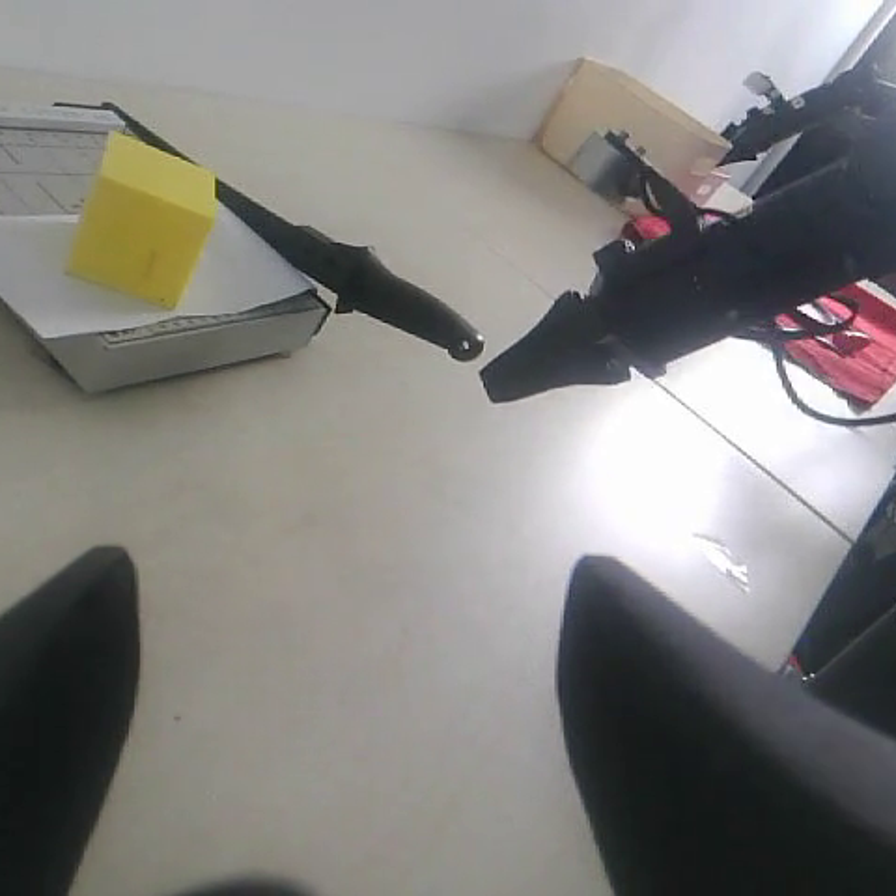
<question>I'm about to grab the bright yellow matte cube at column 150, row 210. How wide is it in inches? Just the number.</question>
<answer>2.4</answer>
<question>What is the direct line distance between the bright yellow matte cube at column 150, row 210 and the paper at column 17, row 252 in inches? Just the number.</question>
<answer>2.9</answer>
